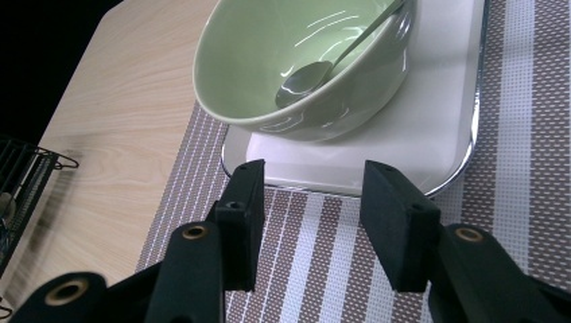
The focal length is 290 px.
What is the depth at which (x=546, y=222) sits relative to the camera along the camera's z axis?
0.109 m

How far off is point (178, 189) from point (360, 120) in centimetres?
17.6

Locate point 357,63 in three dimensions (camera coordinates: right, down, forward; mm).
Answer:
(25, -34, 102)

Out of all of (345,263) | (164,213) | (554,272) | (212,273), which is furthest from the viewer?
(164,213)

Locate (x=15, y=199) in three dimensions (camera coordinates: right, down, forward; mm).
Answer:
(-377, 54, 407)

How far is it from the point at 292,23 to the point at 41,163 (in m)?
0.440

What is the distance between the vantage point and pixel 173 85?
1.089 ft

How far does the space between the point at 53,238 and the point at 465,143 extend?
46.1 cm

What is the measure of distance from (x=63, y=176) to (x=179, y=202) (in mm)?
304

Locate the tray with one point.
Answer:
[377, 158]

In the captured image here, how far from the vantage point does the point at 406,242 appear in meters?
0.071

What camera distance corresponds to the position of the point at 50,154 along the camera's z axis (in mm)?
391

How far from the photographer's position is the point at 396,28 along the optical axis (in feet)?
0.339

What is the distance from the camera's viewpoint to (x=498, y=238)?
11.5 cm

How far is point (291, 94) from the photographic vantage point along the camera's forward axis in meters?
0.189

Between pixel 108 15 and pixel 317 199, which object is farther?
pixel 108 15

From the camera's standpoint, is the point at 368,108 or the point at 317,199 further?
the point at 317,199

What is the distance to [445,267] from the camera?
0.063m
